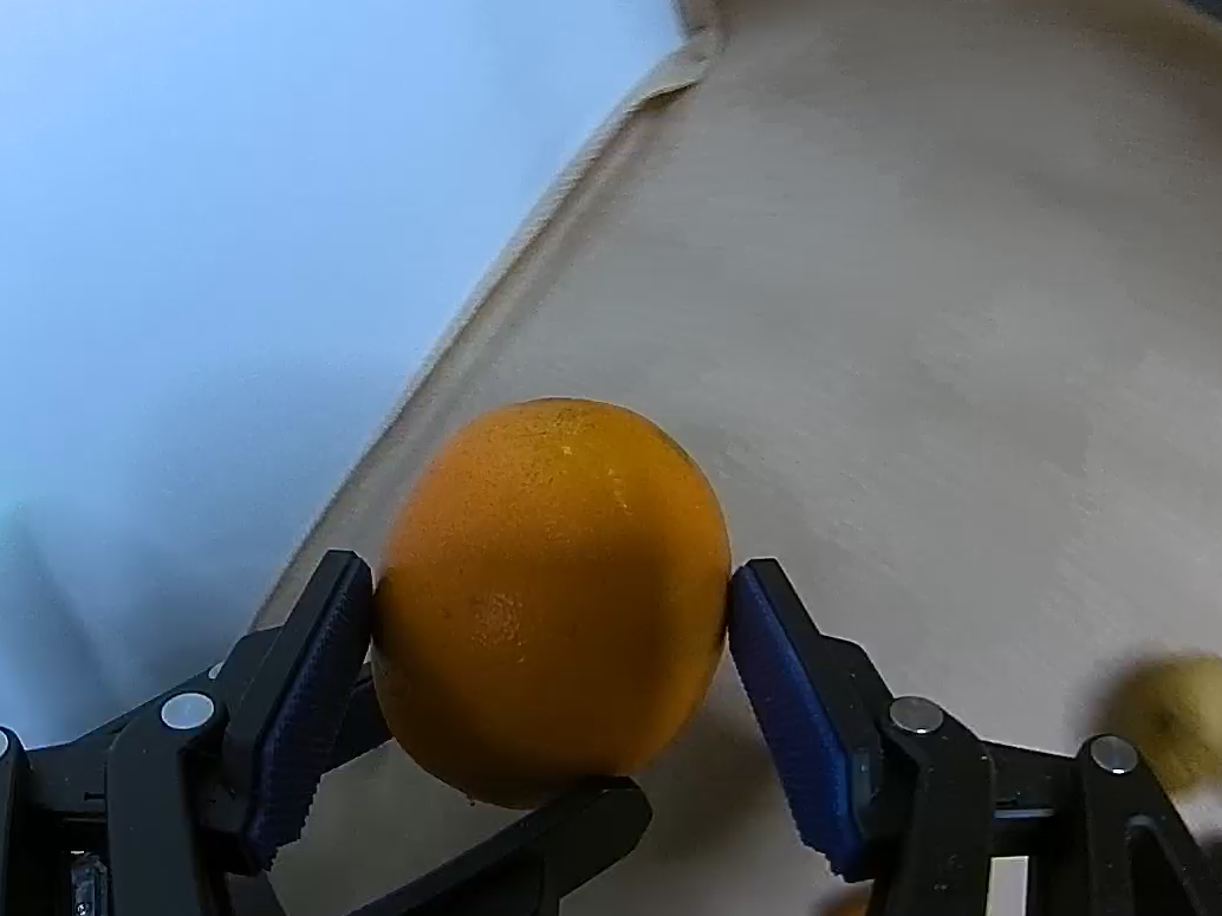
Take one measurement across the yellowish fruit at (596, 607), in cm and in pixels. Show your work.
Actual span ≈ 5.5 cm
Edges: (377, 587), (723, 619)
Span in pixels = √((723 - 377)² + (619 - 587)²) = 347 px
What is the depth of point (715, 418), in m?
0.161
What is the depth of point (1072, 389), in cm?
11.1
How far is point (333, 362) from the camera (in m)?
0.240
